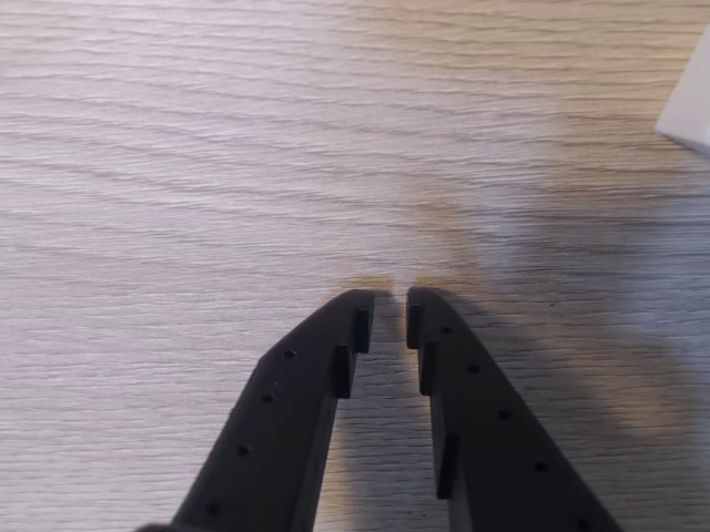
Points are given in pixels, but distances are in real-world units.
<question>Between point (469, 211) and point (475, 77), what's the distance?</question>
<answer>The vector from point (469, 211) to point (475, 77) has a length of 3.2 centimetres.</answer>
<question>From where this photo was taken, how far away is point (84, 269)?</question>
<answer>Point (84, 269) has a depth from the camera of 12.4 centimetres.</answer>
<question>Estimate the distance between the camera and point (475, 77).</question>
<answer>The camera sees point (475, 77) at a depth of 10.9 centimetres.</answer>
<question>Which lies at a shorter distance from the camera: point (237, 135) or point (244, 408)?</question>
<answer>Between point (244, 408) and point (237, 135), the nearer to the camera turns out to be point (244, 408).</answer>
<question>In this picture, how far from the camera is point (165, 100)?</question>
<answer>Point (165, 100) has a depth from the camera of 11.3 centimetres.</answer>
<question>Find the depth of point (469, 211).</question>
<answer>Judging by eye, point (469, 211) is 11.8 centimetres from the camera.</answer>
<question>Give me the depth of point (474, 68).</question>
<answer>Seen from the camera, point (474, 68) lies at a depth of 10.9 centimetres.</answer>
